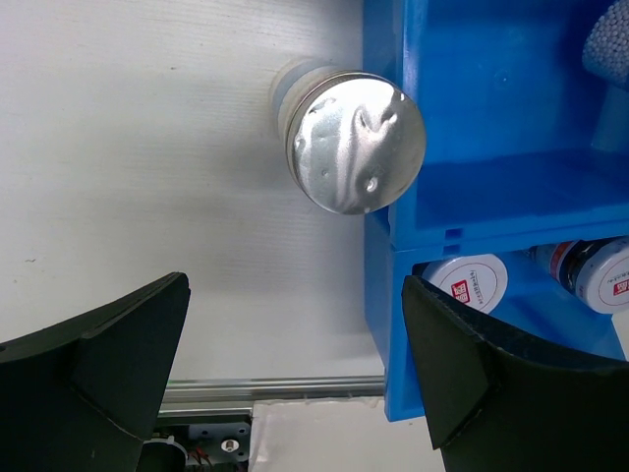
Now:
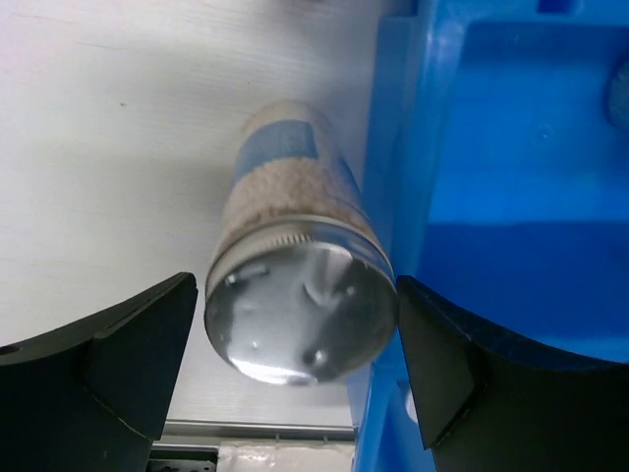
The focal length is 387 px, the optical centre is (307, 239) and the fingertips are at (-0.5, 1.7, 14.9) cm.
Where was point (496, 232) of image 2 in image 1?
[478, 165]
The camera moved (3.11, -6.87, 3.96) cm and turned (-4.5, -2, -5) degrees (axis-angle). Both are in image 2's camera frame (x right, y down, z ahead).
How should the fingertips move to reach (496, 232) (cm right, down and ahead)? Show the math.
Match in image 1: (478, 165)
Lens distortion: small
With the camera's turn undone = (478, 165) rotated by (4.5, 2, 5) degrees = (505, 148)
Parallax in y = 148 - 232 = -84 px
Pixels from centre = 148 - 239 = -91 px
Depth = (focal length × move down - pixels from centre × move ahead) / parallax = (387 × (-6.87) - (-91) × 3.96) / (-84) = (-2658.69 - (-360.36)) / (-84) = -2298.33 / (-84) = 27.4 cm
Right of the camera = (x - centre x) × depth / focal length = (496 - 307) × 27.4 / 387 = 13.4 cm
Down from the camera = (y - centre y) × depth / focal length = (232 - 239) × 27.4 / 387 = -0.5 cm
Offset = (right, down, depth) - fingertips = (13.4, -0.5, 27.4) - (-0.5, 1.7, 14.9) = (13.9, -2.2, 12.5) cm
Between the fingers? no
